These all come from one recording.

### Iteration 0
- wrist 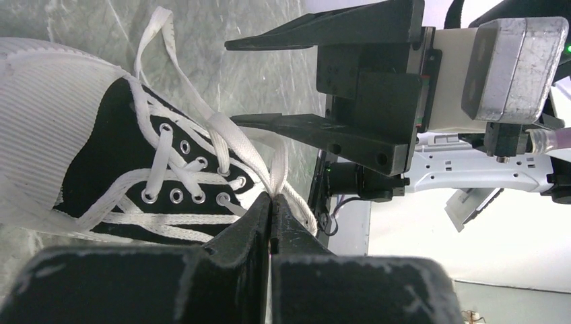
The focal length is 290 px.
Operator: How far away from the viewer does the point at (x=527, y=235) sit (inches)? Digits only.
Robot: 64.4
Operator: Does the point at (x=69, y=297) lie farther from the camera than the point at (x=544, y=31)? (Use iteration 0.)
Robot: no

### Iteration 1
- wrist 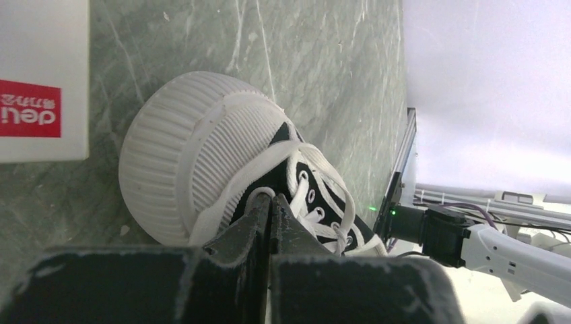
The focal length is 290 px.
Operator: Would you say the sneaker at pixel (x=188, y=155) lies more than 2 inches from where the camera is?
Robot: yes

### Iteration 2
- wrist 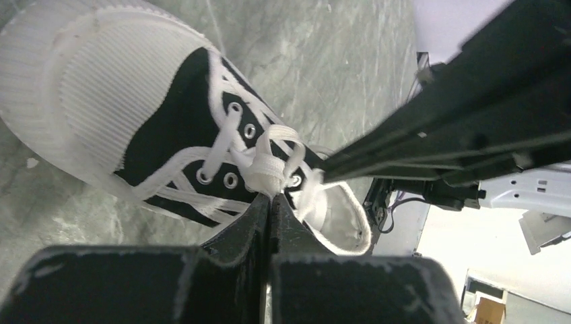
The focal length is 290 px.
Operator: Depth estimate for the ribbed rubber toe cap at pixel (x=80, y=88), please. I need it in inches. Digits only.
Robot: 4.0

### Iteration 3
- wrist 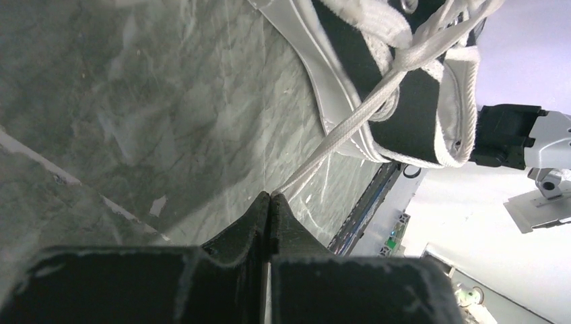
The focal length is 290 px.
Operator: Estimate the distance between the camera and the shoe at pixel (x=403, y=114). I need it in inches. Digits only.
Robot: 5.9
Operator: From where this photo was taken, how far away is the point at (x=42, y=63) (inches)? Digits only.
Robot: 2.8
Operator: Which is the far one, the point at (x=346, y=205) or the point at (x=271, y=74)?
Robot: point at (x=346, y=205)
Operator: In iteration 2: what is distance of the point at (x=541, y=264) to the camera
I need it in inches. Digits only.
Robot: 62.4

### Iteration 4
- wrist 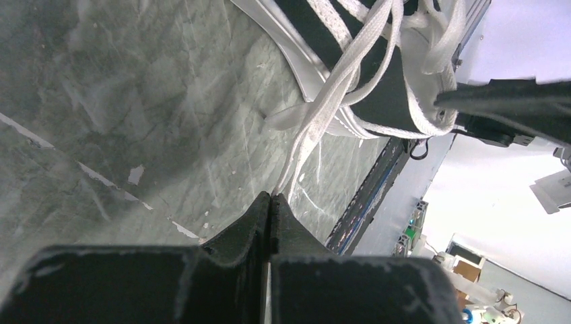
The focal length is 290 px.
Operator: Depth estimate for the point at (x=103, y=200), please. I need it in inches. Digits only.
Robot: 4.8

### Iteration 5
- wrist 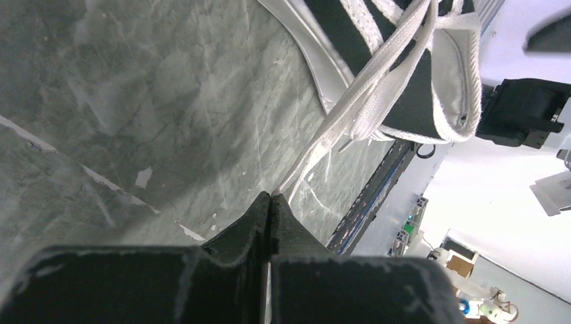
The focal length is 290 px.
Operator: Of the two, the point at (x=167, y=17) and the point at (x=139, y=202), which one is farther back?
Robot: point at (x=139, y=202)
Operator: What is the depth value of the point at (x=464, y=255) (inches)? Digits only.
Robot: 89.6
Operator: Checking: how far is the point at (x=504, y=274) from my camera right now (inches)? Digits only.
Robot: 86.8
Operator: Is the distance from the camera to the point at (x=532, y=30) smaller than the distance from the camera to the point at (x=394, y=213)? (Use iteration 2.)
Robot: yes
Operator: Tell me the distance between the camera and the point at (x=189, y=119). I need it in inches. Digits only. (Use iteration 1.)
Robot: 4.2
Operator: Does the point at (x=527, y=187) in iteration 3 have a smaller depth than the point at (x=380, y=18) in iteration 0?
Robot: no
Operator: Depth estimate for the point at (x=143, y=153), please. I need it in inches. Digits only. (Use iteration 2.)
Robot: 4.9
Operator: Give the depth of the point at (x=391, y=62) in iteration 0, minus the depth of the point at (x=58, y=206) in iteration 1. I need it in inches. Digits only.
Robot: 2.8
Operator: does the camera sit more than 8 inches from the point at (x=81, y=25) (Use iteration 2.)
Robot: no
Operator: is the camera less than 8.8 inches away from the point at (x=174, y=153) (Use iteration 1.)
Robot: yes
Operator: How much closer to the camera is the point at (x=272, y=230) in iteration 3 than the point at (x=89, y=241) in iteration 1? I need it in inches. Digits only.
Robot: 0.8
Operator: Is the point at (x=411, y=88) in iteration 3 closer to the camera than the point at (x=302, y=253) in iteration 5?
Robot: no
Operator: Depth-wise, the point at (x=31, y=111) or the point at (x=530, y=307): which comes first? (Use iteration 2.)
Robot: point at (x=31, y=111)
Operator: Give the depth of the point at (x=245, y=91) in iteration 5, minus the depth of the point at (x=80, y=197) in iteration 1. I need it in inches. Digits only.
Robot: 1.2
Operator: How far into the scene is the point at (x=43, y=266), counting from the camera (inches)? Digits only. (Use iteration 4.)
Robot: 1.3
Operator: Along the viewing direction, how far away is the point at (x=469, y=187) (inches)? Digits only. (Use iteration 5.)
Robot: 59.3
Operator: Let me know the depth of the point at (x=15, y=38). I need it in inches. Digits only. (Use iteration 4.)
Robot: 3.3
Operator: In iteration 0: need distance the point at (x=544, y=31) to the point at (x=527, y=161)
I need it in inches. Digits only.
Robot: 15.3
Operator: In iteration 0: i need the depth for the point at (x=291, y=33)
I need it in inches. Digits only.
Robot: 7.2
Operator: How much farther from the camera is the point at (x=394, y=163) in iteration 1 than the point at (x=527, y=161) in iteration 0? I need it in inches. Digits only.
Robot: 6.7
